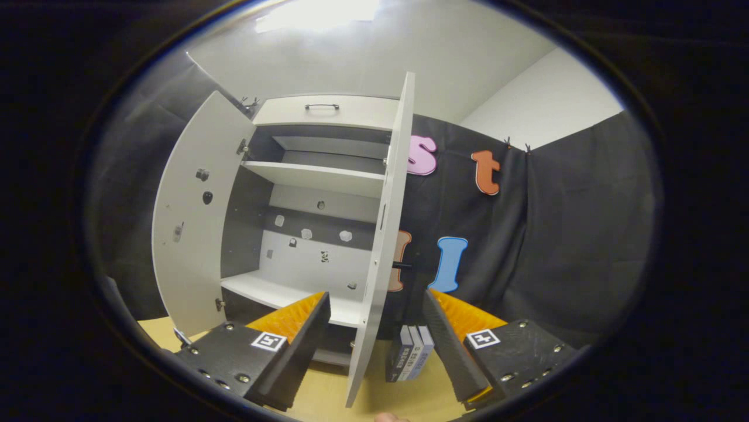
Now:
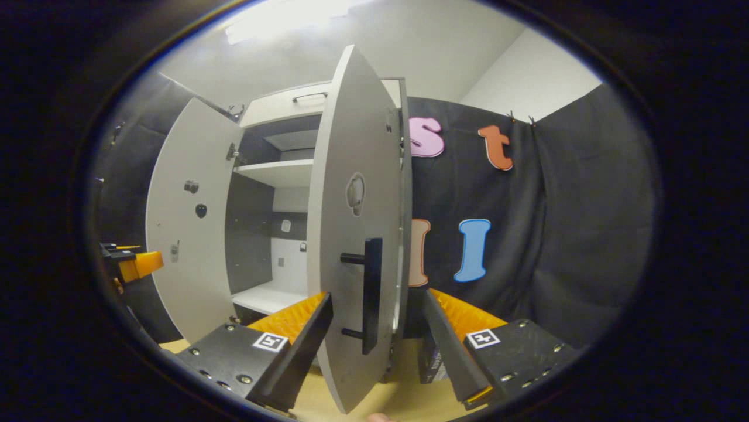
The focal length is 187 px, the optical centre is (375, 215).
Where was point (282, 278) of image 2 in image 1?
[269, 268]
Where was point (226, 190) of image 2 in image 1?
[232, 181]
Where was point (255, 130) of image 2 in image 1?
[266, 129]
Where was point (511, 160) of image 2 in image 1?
[498, 186]
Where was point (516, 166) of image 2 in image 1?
[502, 192]
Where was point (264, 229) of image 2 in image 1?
[259, 221]
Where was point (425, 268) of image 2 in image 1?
[401, 276]
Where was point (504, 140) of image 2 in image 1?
[495, 166]
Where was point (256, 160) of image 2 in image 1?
[263, 157]
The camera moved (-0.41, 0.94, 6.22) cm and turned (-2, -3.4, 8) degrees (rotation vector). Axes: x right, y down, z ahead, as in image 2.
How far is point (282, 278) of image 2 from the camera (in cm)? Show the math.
Match in image 1: (269, 268)
Lens distortion: too large to triangulate
Estimated depth ≈ 66.1 cm
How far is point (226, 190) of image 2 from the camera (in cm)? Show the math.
Match in image 1: (232, 181)
Lens distortion: too large to triangulate
Estimated depth ≈ 39.9 cm
